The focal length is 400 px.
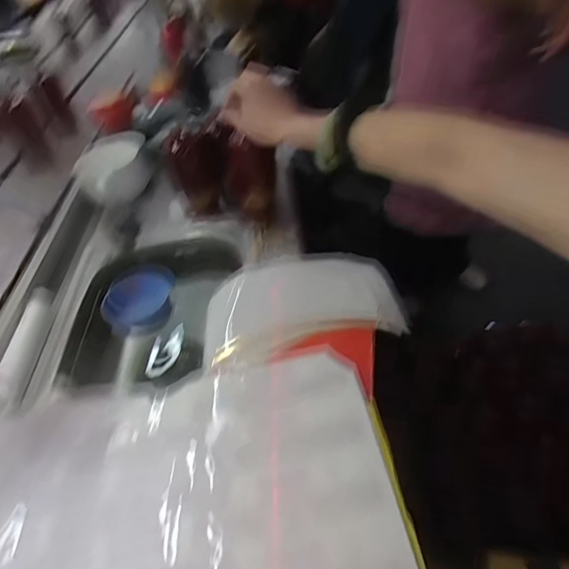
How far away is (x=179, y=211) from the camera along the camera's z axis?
32.79 inches

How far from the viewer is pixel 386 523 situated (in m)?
0.38

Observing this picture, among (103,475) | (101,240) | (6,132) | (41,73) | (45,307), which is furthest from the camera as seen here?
(41,73)

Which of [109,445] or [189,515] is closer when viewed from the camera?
[189,515]

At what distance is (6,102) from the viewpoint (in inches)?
37.10

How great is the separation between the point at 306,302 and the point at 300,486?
25.7 centimetres

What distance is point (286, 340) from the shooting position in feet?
1.83

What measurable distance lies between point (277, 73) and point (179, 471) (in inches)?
47.30

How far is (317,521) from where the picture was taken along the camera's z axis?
0.39m

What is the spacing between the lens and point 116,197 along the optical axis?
88.3 cm

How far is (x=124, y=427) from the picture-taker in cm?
48.8

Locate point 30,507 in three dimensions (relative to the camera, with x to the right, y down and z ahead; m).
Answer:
(-0.271, 0.239, 0.429)

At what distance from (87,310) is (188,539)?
16.20 inches

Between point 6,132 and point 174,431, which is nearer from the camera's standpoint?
point 174,431

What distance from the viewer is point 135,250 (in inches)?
29.92

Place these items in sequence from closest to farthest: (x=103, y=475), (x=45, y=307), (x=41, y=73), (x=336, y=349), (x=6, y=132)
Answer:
(x=103, y=475)
(x=336, y=349)
(x=45, y=307)
(x=6, y=132)
(x=41, y=73)

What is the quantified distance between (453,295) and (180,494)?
129.0 centimetres

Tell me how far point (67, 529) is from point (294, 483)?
24.2 centimetres

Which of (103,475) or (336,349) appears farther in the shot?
(336,349)

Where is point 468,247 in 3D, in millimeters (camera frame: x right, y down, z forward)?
(633, -129, 1383)

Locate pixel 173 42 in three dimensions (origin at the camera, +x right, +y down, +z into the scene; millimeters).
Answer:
(-352, -766, 1275)

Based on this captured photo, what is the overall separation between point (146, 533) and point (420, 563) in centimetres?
26.6

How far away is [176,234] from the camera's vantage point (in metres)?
0.80
